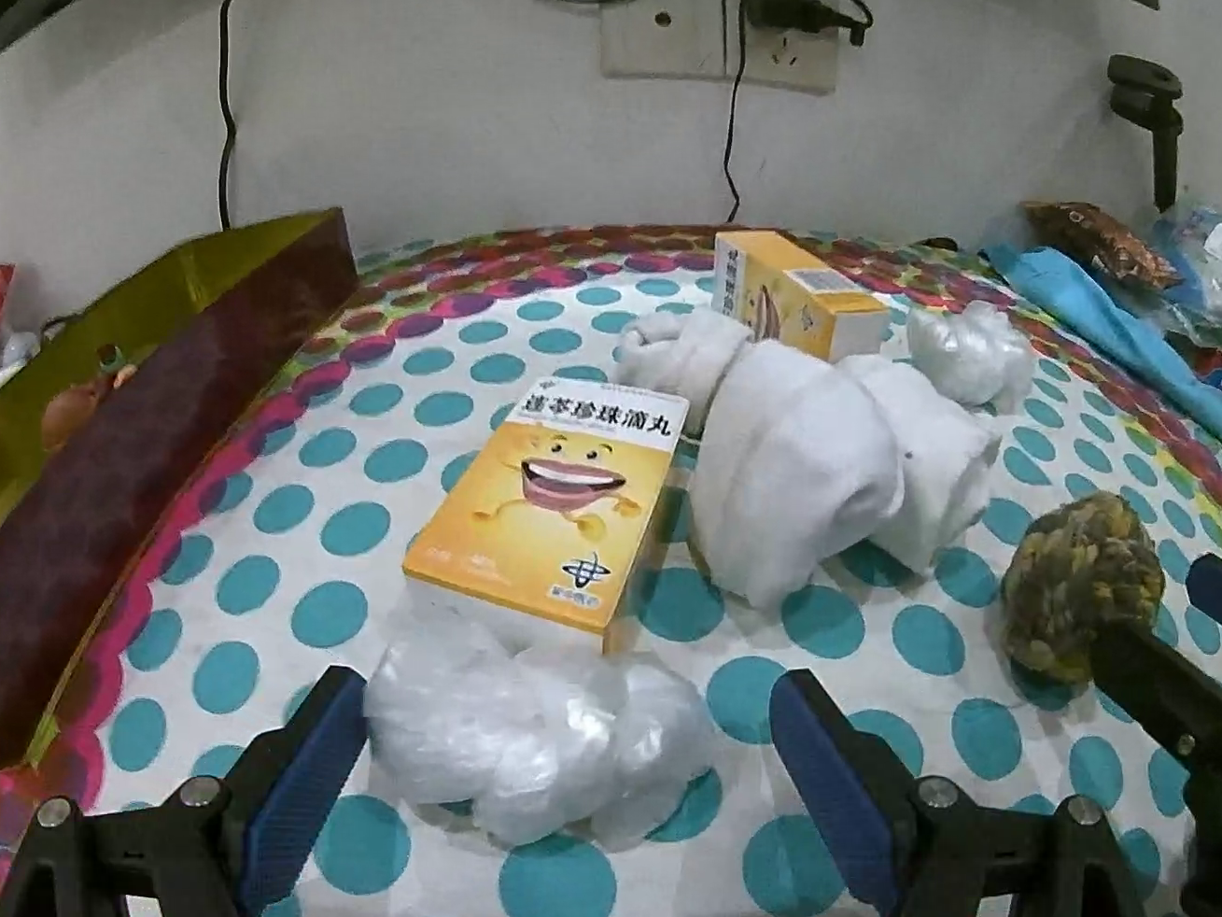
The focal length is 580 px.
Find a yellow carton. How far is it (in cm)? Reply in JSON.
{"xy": [539, 542], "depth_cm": 13.2}
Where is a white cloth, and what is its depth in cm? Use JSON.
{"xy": [798, 458], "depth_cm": 11.6}
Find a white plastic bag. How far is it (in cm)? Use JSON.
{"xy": [975, 356], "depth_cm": 19.2}
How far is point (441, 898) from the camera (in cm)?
10.0
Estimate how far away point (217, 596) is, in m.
0.162
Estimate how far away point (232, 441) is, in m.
0.222
